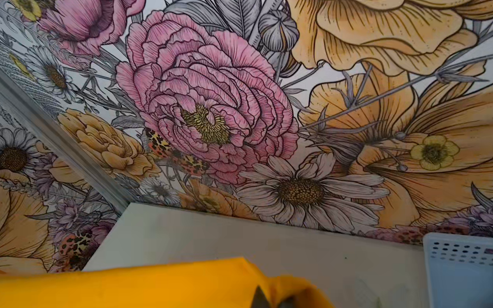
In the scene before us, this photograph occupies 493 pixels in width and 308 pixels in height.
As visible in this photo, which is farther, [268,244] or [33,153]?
[33,153]

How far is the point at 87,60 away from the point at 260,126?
1.105 feet

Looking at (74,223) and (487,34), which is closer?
(487,34)

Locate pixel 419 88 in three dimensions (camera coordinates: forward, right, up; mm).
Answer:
(296, 212, 74)

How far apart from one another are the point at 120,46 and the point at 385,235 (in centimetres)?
60.6

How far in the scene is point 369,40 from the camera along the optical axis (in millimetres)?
284

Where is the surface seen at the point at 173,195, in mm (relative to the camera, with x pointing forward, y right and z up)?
(788, -206, -112)

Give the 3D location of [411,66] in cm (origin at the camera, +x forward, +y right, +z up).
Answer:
(28.3, 19.2, 9.5)

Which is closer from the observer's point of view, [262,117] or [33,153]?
[262,117]

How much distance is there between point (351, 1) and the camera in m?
0.27

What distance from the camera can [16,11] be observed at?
0.49 meters

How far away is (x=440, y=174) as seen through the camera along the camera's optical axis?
367 mm

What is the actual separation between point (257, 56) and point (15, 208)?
0.71 m

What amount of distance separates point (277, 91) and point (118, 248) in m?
0.67

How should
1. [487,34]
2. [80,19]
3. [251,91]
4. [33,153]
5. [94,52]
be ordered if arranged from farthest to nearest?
[33,153] → [94,52] → [80,19] → [251,91] → [487,34]

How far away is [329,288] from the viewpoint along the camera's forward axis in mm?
514

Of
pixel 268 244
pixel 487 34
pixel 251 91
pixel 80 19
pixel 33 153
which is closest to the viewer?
pixel 487 34

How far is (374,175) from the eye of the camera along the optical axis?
16.67 inches

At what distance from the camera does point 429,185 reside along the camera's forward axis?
39.1cm

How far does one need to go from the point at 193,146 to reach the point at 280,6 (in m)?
0.34

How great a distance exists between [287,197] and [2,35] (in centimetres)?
62.9

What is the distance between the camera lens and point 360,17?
272mm

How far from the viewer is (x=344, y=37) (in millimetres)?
293
